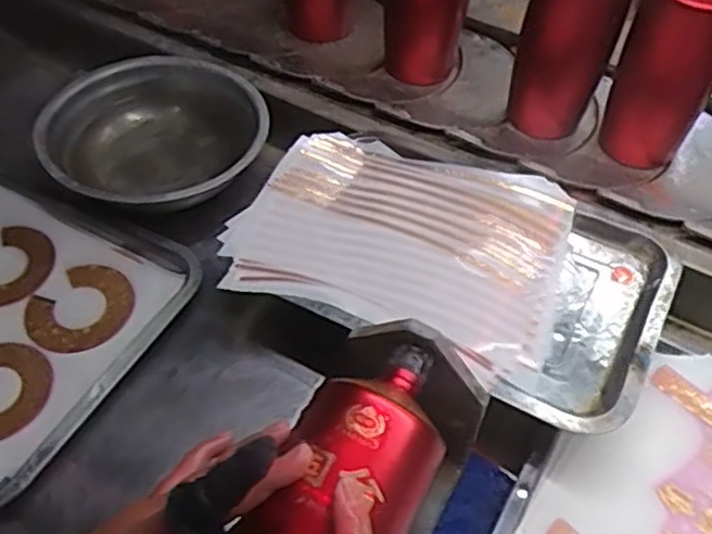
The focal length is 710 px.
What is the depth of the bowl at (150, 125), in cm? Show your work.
Edge pixels: (31, 133), (269, 133)
Physical span ~ 23.8 cm
Apparent span = 269 - 31 = 238 px
Distance from the camera = focal length * physical span / apparent span = 710 * 23.8 / 238 = 71.0 cm
